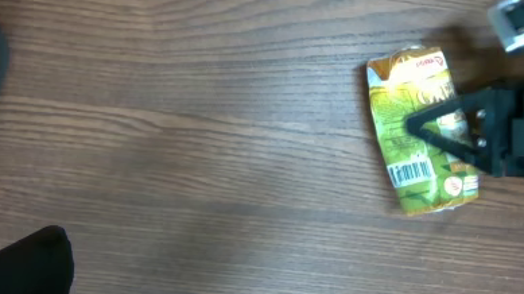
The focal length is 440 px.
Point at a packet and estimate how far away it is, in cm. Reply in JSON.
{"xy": [434, 181], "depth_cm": 34.1}
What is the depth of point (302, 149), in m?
0.382
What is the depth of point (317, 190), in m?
0.380
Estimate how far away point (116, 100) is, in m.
0.371
